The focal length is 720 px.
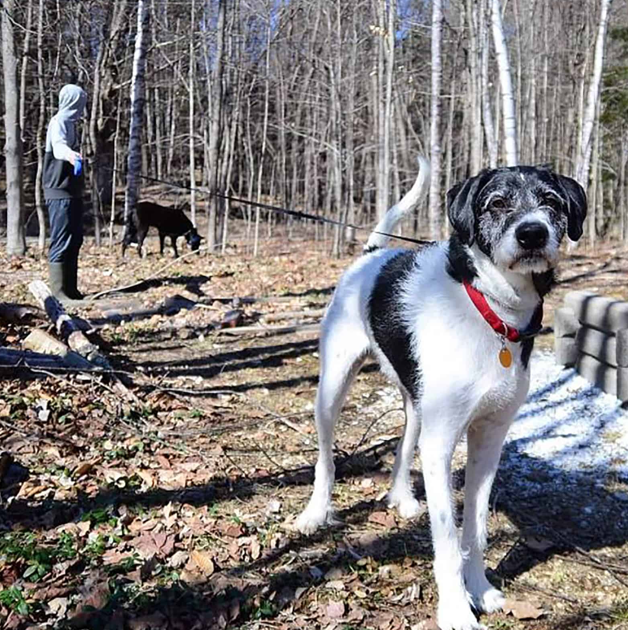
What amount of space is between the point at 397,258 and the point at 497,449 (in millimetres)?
1017

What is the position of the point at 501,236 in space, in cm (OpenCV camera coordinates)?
(67, -28, 255)

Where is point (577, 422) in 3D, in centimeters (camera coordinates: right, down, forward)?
(195, 80, 529)

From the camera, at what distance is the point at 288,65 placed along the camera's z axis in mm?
25250

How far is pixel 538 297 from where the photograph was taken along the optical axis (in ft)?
9.04

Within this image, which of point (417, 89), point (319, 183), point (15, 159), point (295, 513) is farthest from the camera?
point (319, 183)

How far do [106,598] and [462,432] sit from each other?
1.57 metres

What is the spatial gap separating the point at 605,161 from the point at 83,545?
29.9 m

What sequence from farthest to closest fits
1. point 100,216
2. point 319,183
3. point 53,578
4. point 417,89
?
point 319,183 → point 417,89 → point 100,216 → point 53,578

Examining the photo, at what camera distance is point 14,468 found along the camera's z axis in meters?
3.90

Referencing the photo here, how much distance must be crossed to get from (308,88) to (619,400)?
2110 cm

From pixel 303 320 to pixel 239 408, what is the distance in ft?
10.3

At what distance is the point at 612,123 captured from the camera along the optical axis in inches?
1096

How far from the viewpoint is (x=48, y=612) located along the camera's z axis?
2.76 m

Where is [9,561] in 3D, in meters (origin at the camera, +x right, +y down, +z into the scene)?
(-1.30, 1.05, 3.06)

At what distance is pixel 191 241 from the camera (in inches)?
654

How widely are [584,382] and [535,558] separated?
3039 millimetres

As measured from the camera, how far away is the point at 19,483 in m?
3.78

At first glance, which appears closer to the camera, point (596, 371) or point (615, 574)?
point (615, 574)

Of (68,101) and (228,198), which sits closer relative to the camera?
(228,198)

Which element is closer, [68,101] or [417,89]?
[68,101]

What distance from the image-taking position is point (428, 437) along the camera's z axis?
282 centimetres

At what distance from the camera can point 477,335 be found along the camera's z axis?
2.72 metres
